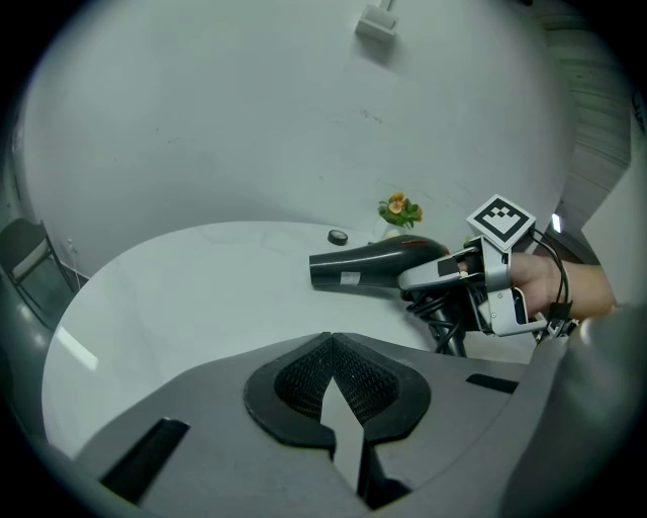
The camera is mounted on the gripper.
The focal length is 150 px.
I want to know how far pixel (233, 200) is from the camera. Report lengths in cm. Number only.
35.9
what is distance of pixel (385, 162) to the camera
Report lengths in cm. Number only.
35.2
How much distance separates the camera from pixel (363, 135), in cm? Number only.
31.0
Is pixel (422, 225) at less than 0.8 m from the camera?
Yes.
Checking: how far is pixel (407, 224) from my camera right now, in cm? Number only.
39.1
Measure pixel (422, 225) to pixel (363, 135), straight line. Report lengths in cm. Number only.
34.5
